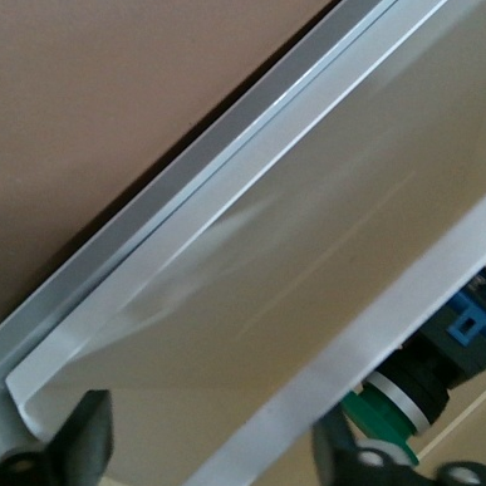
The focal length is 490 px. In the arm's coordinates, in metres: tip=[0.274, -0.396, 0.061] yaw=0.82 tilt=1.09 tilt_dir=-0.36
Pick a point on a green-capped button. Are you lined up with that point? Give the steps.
Green-capped button: pixel (388, 412)
Going straight down, the gripper lands at: (155, 330)
Error right in the image: about 0.052 m
Error up in the image: about -0.015 m
Image right, in the arm's axes = (cos(yaw), sin(yaw)) = (cos(0.82), sin(0.82)) = (0.682, 0.731)
Image up, in the arm's axes = (-sin(yaw), cos(yaw)) = (-0.731, 0.682)
Move = error right * image right + error up * image up = 0.052 * (0.682, 0.731) + (-0.015) * (-0.731, 0.682) = (0.046, 0.028) m
Goal = tip + move = (0.274, -0.396) + (0.046, 0.028) = (0.320, -0.368) m
Length of the move = sqrt(0.046^2 + 0.028^2) = 0.054 m
Lined up (within 0.02 m)? 0.054 >= 0.02, so no
